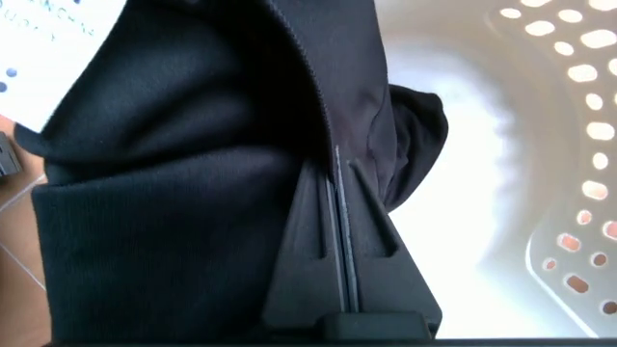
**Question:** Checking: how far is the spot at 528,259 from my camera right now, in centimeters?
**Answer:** 34.7 cm

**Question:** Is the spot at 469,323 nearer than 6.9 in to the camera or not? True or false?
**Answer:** false

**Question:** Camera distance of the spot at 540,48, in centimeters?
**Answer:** 29.3 cm

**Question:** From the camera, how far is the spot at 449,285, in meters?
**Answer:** 0.378 m

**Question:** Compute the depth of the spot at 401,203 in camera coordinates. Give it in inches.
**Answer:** 15.0 in

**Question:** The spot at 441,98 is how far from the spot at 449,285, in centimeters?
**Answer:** 22.8 cm

